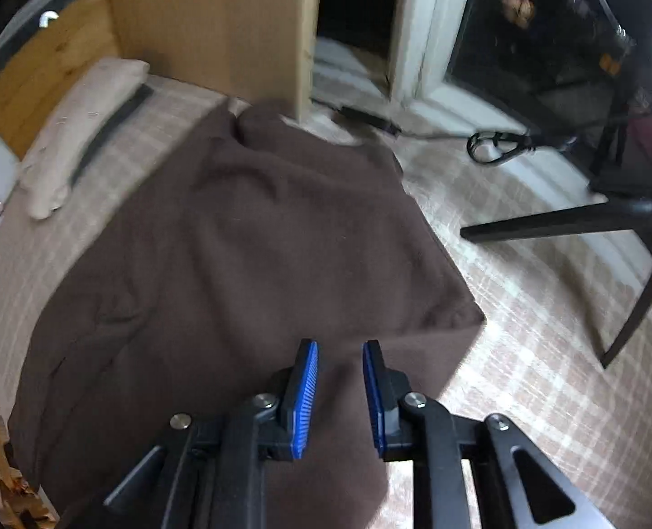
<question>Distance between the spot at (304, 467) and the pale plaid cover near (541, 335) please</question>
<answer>214 millimetres</answer>
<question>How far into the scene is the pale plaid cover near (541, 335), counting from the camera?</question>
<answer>178 millimetres</answer>
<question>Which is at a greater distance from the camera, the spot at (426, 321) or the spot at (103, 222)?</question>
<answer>The spot at (103, 222)</answer>
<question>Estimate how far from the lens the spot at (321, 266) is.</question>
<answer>198 millimetres</answer>
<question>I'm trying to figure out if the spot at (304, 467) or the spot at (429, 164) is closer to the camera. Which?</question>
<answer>The spot at (304, 467)</answer>
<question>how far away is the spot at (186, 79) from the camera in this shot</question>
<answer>326 millimetres</answer>
